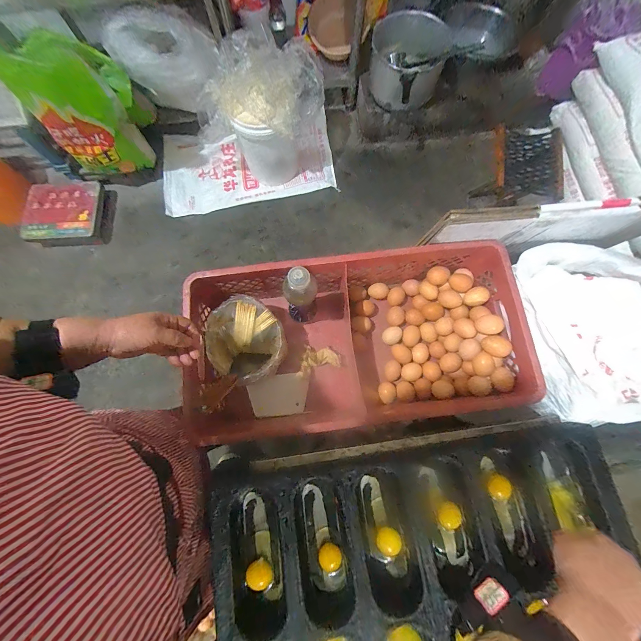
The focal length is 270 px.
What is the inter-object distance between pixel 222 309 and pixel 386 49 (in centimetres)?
159.5

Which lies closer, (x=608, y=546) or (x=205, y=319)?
(x=608, y=546)

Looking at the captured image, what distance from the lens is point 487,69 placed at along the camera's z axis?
129.8 centimetres

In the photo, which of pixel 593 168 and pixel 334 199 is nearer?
pixel 593 168

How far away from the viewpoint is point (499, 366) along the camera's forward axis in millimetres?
560

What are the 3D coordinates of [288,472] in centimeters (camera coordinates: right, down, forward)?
(-5.3, 25.2, 45.5)

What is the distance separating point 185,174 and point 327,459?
1537mm

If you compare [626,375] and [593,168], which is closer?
[626,375]

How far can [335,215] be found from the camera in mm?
1476

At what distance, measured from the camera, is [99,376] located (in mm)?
1237

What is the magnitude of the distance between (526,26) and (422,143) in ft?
3.392

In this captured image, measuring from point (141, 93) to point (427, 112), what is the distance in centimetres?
130.5

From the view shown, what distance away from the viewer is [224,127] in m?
1.152

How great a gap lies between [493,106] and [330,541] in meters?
1.904

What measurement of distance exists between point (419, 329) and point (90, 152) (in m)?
1.457

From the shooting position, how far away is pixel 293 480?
450 millimetres

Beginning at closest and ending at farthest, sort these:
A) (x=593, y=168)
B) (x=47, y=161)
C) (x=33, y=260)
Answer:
(x=593, y=168), (x=47, y=161), (x=33, y=260)

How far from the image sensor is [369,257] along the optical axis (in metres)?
0.559

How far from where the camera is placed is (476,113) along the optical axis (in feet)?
4.616

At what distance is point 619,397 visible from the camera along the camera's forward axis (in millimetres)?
505

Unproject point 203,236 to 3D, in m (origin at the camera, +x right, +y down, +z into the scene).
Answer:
(-0.607, -0.435, 1.424)

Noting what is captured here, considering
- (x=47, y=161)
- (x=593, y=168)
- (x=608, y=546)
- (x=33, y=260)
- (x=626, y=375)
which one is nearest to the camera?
(x=608, y=546)

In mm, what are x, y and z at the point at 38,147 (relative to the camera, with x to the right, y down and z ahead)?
(-1262, -773, 1231)
